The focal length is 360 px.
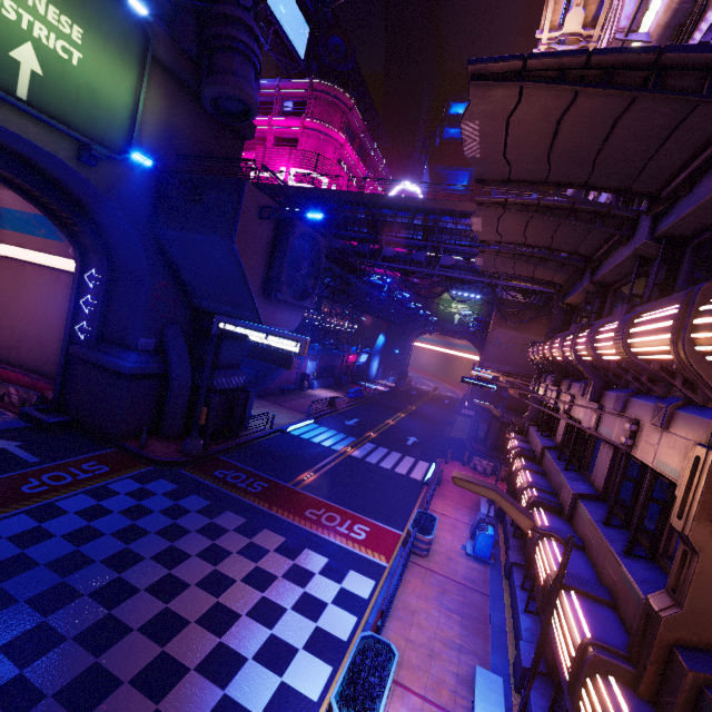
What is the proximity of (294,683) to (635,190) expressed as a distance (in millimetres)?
13715

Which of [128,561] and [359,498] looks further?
[359,498]

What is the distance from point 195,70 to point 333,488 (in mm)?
21583

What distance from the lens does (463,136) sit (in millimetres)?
7484

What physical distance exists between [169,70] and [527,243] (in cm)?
1756

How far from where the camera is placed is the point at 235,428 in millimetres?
22703

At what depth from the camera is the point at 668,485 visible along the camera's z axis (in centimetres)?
602

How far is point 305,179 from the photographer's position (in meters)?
43.3

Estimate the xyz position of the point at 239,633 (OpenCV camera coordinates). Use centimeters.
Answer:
(-301, 718, 921)

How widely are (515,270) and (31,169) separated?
2167 centimetres

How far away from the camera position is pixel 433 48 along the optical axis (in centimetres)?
6712

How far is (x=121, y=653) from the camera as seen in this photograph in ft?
26.4

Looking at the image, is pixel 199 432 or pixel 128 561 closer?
pixel 128 561

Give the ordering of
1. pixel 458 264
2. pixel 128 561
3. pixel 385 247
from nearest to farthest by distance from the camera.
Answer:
pixel 128 561
pixel 458 264
pixel 385 247

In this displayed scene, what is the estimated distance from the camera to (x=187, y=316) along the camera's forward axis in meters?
20.6

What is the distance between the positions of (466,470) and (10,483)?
24.6m

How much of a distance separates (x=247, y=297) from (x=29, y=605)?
43.5 ft

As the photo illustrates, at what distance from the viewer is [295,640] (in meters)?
9.39

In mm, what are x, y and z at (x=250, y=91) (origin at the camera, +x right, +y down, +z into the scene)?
(-4863, -12223, 16469)

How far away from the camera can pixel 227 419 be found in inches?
851

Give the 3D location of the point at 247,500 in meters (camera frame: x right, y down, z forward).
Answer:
(-4.74, 6.29, 15.55)

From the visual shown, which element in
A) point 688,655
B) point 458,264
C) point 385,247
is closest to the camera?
point 688,655

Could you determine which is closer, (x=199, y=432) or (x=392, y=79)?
(x=199, y=432)
